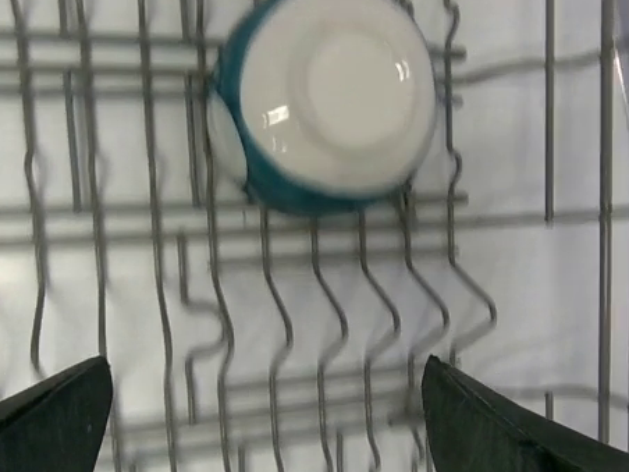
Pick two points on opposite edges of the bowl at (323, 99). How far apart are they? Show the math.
Real span ~ 10.2 cm
Edges: (209, 96), (434, 96)
Span in the image = 434 - 209 = 225 px
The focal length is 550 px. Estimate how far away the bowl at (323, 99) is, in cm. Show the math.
Distance from the camera = focal length * real span / span in the image = 550 * 10.2 / 225 = 24.9 cm
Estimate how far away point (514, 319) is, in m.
0.351
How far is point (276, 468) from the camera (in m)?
0.316
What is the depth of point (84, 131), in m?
0.273
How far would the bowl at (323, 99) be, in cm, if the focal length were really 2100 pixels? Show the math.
Distance from the camera = focal length * real span / span in the image = 2100 * 10.2 / 225 = 95.2 cm
